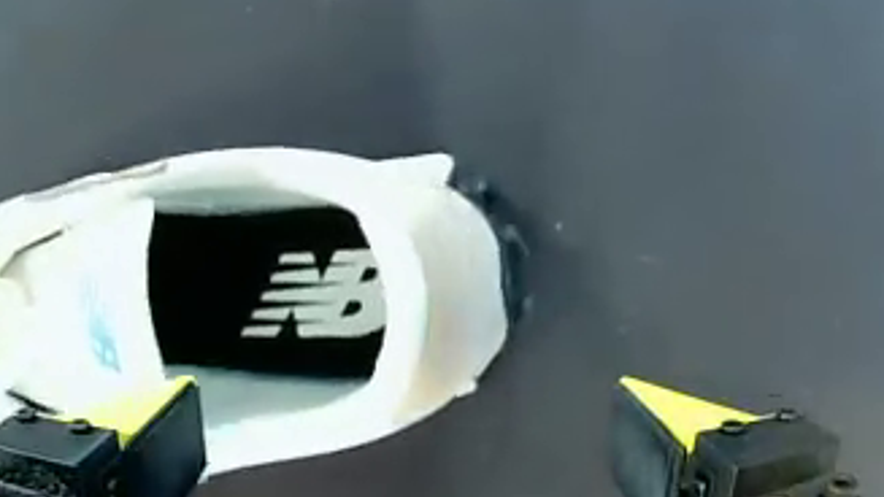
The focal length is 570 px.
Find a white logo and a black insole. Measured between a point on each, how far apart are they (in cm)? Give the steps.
White logo: pixel (339, 301), depth ≈ 18.7 cm
Black insole: pixel (271, 293), depth ≈ 19.0 cm
Difference in the image plane ≈ 2.4 cm
Depth difference = 19.0 - 18.7 = 0.3 cm
Straight-line distance = √(difference in the image plane² + depth difference²) = √(2.4² + 0.3²) = 2.4 cm
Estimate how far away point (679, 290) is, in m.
0.219
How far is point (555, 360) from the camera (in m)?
0.219
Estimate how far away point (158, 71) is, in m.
0.249
